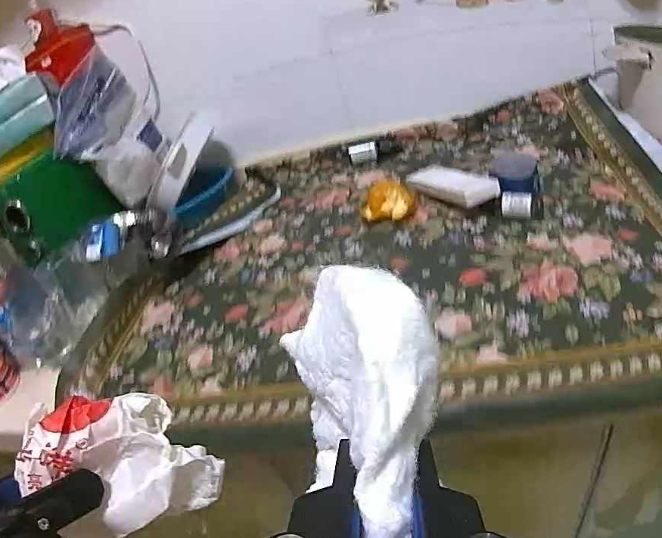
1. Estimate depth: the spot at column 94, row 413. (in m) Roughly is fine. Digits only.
0.18
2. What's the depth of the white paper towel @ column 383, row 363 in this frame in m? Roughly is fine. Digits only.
0.10
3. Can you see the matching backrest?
Nope
